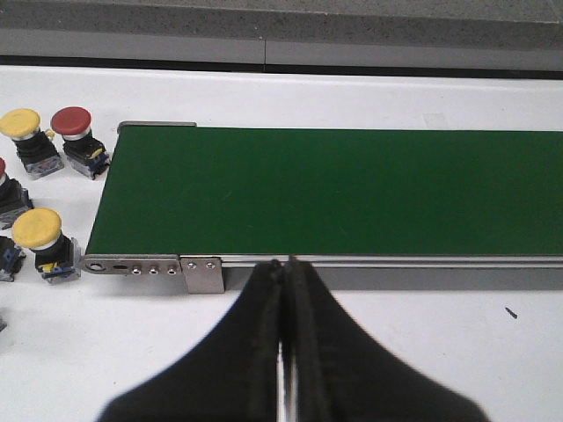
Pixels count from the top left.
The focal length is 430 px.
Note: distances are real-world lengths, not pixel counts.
Judging from the image, how far is the spot at (309,219) from the spot at (329,105)? around 9.4 inches
Judging from the image, how far is the spot at (428,206) from the spot at (20,271)? around 15.3 inches
Judging from the image, how far is the spot at (504,402) from the spot at (273,166)? around 11.2 inches
Which sits in front relative to the camera, the spot at (4,83) or the spot at (273,166)? the spot at (273,166)
Less than 7 inches between the lens and the spot at (504,402)? Yes or no? no
Figure out whether the spot at (329,105) or the spot at (428,206) is nearer the camera. the spot at (428,206)
